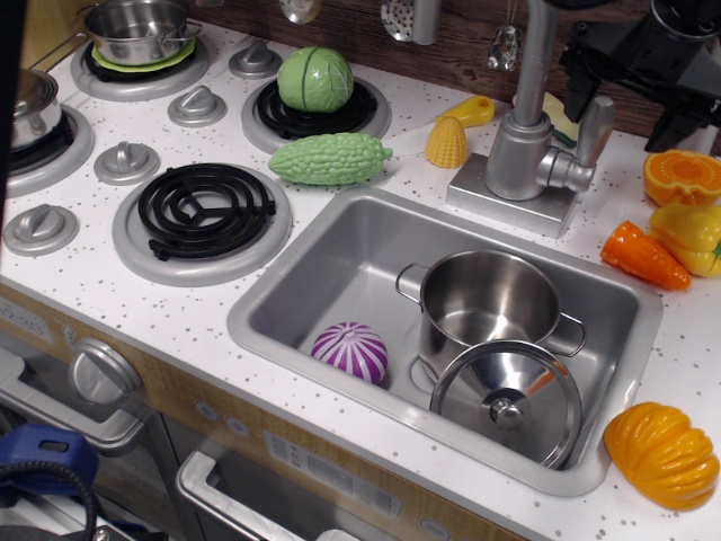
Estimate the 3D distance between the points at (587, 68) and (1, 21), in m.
0.356
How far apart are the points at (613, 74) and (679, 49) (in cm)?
5.1
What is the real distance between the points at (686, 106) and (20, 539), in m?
0.398
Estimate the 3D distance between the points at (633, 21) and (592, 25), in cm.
2.4
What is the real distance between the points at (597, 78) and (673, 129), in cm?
5.5
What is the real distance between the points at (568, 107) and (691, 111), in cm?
7.4
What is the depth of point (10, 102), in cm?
12.3
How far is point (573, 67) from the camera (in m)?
0.417
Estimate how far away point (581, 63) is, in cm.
40.4
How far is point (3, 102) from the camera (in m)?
0.122
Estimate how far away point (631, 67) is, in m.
0.387
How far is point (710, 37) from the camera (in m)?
0.342
